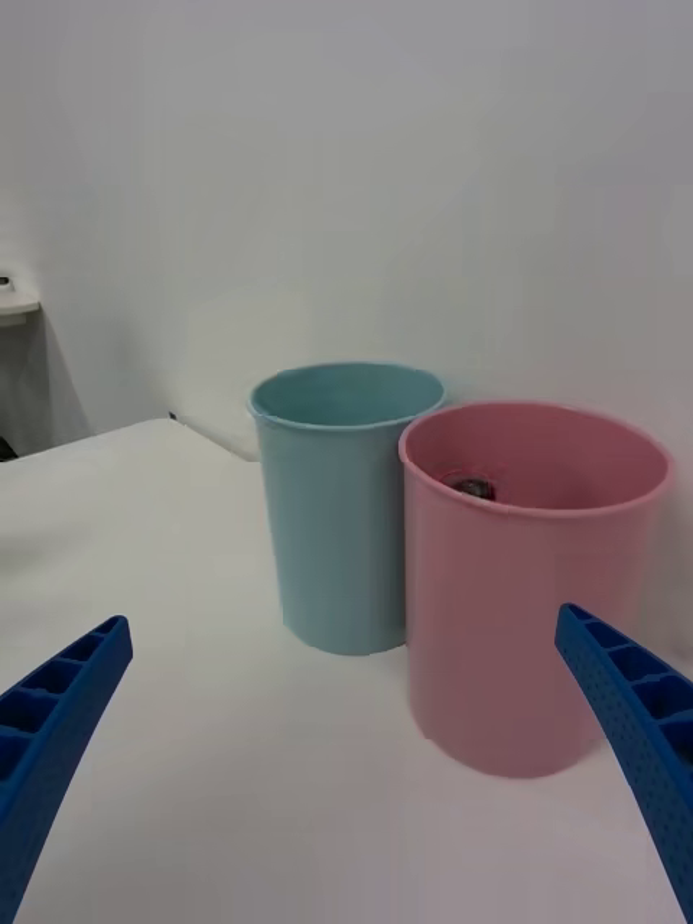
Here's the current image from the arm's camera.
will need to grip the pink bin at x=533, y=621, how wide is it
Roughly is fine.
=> 143 millimetres or so.
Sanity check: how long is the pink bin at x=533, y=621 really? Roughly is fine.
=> Maybe 265 millimetres.
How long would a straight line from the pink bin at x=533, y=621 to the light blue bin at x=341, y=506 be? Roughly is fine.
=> Just about 162 millimetres.
